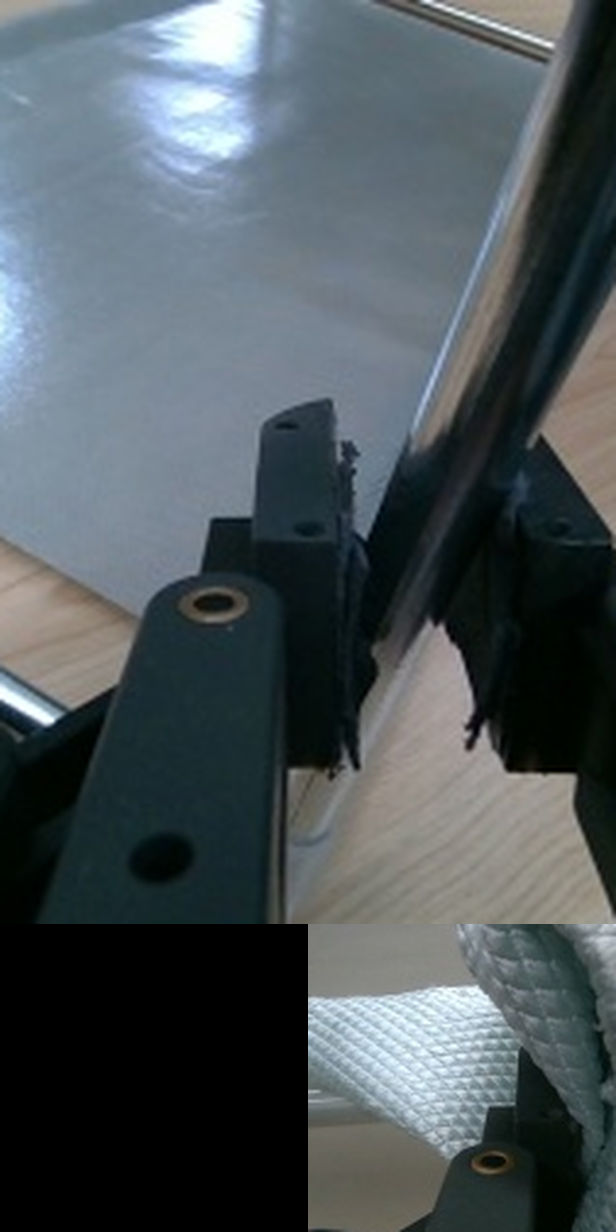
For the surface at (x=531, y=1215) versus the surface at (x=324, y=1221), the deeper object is the surface at (x=324, y=1221).
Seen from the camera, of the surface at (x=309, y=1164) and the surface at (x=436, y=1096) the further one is the surface at (x=309, y=1164).
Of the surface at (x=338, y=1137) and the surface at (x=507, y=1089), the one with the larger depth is the surface at (x=338, y=1137).
